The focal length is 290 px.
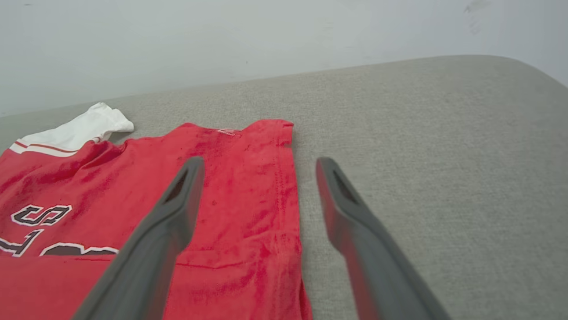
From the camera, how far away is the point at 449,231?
8.29 inches

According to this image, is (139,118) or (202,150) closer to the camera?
(202,150)

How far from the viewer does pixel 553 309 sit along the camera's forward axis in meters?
0.172

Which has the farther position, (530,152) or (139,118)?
(139,118)

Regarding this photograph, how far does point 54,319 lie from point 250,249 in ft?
0.483

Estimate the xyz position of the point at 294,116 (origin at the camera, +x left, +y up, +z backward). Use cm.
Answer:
(-1.1, 5.1, -33.1)

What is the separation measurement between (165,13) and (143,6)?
42 mm

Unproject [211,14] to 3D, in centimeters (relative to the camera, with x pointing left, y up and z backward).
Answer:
(13.9, 28.1, -52.2)

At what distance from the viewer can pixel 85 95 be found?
62.7cm

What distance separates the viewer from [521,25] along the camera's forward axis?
0.540 metres

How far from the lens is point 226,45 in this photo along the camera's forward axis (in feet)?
1.840

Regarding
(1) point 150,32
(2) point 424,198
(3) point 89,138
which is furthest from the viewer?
(1) point 150,32

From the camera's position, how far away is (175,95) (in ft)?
1.412

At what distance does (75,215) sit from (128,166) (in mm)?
69

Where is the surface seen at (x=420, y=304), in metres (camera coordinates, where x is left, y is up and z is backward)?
(-0.028, -0.030, -0.061)

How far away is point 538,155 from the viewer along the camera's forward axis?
10.05 inches

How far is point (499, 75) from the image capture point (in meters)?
0.367

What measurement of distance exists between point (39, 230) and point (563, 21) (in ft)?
2.822

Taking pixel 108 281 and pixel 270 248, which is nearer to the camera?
pixel 108 281

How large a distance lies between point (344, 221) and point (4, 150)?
1.564 feet

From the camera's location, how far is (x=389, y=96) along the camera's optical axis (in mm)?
345

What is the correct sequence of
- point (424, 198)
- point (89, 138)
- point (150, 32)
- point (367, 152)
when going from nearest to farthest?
point (424, 198)
point (367, 152)
point (89, 138)
point (150, 32)

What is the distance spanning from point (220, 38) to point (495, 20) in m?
0.520
